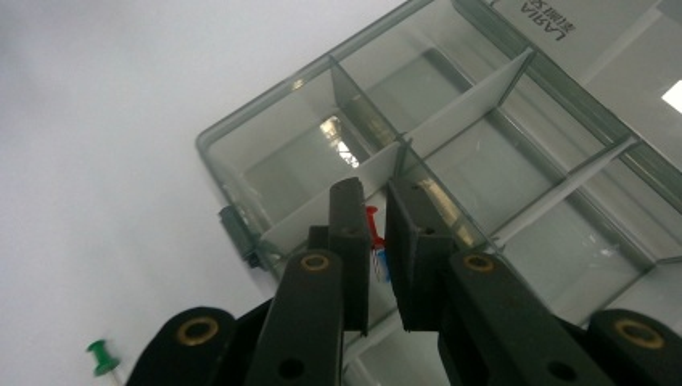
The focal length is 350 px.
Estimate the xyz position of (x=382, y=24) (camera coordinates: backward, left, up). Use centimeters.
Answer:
(-14.7, -1.8, 7.1)

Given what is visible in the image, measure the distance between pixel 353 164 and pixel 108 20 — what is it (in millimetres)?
176

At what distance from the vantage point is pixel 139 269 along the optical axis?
0.163 meters

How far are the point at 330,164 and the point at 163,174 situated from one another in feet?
0.280

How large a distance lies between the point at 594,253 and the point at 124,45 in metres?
0.265

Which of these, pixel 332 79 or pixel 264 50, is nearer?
pixel 332 79

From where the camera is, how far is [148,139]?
18.3cm

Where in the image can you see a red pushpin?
[370, 225]

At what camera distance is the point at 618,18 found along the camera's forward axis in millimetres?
177

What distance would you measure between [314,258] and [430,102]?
5.20 inches

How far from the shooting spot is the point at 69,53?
8.01 inches

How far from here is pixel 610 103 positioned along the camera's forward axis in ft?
0.547

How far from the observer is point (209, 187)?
0.172 metres

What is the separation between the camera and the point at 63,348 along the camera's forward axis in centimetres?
15.5

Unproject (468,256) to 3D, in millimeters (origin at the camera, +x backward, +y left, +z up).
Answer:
(-67, -25, -12)

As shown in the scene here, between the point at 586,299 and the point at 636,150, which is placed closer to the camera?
the point at 636,150

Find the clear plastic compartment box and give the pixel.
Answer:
(266,172)

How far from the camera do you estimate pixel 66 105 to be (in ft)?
0.633

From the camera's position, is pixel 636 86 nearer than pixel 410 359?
No
